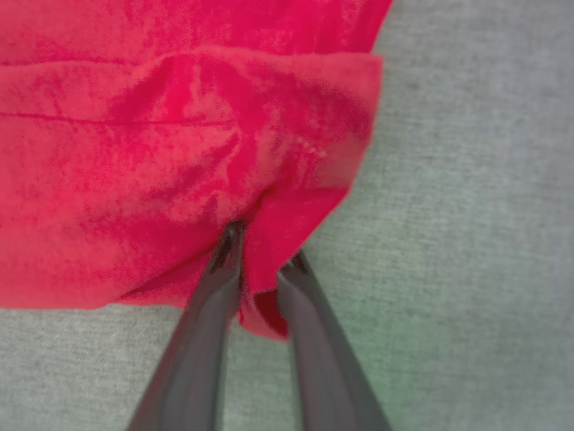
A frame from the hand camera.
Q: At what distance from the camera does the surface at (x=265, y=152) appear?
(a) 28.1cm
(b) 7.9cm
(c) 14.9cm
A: (b) 7.9cm
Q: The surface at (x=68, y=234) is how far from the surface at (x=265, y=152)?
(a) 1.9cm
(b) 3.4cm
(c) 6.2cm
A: (c) 6.2cm
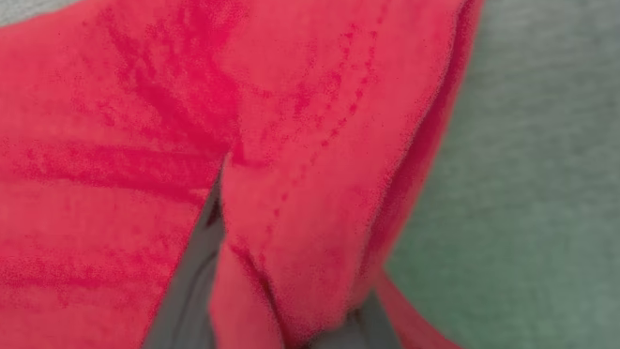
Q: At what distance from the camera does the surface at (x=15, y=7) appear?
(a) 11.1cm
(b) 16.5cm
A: (a) 11.1cm
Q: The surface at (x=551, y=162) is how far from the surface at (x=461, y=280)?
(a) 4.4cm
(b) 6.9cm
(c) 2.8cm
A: (c) 2.8cm
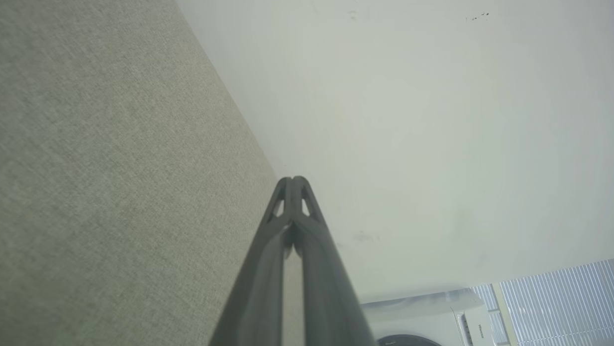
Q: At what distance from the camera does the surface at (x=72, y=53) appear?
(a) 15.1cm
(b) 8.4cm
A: (a) 15.1cm
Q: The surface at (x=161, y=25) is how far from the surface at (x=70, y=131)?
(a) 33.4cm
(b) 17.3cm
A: (b) 17.3cm
